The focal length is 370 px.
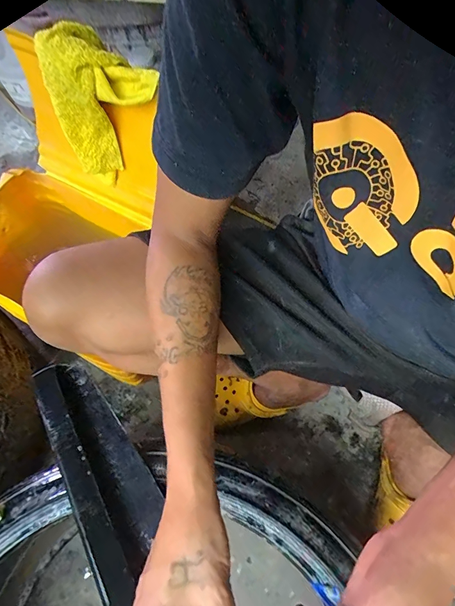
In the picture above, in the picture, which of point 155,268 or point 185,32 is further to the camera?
point 155,268

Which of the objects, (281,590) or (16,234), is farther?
(16,234)

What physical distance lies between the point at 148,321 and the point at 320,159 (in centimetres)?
24.5

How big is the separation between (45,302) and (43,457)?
37.2cm

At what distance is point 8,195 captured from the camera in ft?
2.13

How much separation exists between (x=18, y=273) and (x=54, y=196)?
194 millimetres

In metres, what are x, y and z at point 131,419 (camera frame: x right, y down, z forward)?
(-0.183, 0.223, 0.706)

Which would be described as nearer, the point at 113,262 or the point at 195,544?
the point at 195,544

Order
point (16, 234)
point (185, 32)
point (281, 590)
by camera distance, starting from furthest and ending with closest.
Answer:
point (16, 234) → point (281, 590) → point (185, 32)

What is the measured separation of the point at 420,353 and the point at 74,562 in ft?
2.08

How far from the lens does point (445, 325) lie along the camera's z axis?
0.32 metres

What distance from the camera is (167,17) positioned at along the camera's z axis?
0.810 ft

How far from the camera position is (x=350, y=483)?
25.72 inches

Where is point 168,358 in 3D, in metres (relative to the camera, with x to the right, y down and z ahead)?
(-0.052, 0.049, 0.329)

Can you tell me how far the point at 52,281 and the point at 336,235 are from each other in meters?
0.28

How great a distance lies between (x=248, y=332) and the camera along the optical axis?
0.43 metres

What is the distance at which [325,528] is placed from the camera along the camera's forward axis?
429 mm

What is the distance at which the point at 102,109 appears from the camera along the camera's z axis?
0.55m

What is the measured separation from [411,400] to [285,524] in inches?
7.99

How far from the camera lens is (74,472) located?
16.01 inches

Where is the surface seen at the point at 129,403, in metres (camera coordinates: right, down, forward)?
(-0.192, 0.197, 0.726)

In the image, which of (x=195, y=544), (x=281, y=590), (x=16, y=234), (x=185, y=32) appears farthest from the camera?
(x=16, y=234)

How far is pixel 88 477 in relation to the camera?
0.41 m
